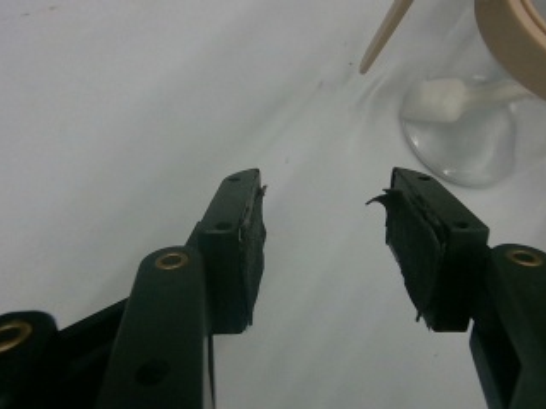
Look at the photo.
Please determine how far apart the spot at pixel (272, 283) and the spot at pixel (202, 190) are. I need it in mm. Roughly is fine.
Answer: approx. 58 millimetres
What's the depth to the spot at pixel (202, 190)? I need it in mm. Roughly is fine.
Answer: approx. 189 millimetres
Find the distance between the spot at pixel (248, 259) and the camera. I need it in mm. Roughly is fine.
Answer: approx. 85 millimetres
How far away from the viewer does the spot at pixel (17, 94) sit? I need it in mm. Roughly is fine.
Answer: approx. 196 millimetres
